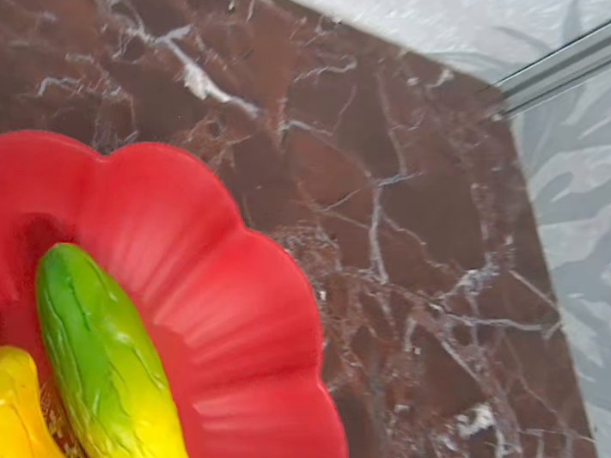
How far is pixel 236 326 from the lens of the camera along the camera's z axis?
334 millimetres

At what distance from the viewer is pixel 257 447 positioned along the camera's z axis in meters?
0.321

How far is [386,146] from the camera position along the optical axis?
532mm

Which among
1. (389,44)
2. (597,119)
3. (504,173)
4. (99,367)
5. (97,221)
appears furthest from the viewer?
(597,119)

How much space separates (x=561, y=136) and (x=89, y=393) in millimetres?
647

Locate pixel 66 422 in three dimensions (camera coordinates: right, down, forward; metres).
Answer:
(-0.117, 0.089, 0.266)

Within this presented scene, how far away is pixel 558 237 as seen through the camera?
0.728 meters

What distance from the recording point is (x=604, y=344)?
68.3cm

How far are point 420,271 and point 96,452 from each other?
1.090ft

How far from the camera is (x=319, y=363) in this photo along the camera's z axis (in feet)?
1.076

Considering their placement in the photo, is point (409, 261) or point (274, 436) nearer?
point (274, 436)

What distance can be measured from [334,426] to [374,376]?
115 millimetres

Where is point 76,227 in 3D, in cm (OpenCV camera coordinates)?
(-11.8, -0.1, 28.0)

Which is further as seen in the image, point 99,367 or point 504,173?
point 504,173

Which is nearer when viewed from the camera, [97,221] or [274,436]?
[97,221]

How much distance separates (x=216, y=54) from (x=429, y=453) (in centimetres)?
31.4

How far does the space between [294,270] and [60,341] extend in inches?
5.53

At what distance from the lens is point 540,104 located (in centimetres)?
75.5

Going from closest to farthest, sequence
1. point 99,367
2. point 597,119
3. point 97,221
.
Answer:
point 99,367
point 97,221
point 597,119

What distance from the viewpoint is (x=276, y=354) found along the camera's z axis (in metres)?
0.332

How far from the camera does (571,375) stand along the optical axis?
25.03 inches

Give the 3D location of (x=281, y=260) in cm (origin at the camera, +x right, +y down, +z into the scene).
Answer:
(-1.7, 1.7, 33.2)

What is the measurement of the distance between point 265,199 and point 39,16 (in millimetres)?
185
